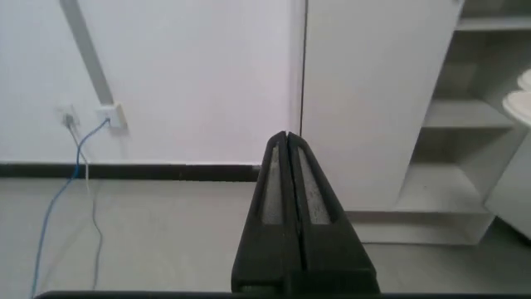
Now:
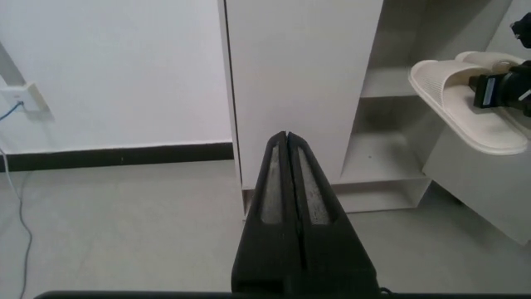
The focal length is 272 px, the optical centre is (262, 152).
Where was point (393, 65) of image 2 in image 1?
[452, 97]
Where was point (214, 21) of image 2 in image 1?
[280, 53]
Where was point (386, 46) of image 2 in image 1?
[444, 80]
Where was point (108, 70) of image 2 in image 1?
[182, 94]
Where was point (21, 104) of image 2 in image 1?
[108, 120]
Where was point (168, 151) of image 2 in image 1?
[224, 170]
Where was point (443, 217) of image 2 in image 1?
[508, 258]
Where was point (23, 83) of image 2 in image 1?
[112, 103]
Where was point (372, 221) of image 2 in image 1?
[426, 254]
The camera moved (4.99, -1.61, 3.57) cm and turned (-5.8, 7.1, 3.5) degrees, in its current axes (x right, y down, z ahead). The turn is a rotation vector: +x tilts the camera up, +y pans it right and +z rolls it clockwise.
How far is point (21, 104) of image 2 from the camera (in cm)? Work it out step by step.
Match in image 1: (108, 120)
Lens distortion: small
Without the rotation = (108, 120) rotated by (5.8, -7.1, -3.5) degrees = (54, 99)
Parallax in x = 54 - 21 = 33 px
Pixels from centre = 54 - 262 = -208 px
Depth = (focal length × move right - pixels from centre × move ahead) / parallax = (272 × 4.99 - (-208) × 3.57) / 33 = (1357.28 - (-742.56)) / 33 = 2099.84 / 33 = 63.6 cm
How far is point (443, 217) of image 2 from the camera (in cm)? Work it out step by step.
Match in image 1: (508, 258)
Lens distortion: too large to triangulate
Depth ≈ 68.0 cm
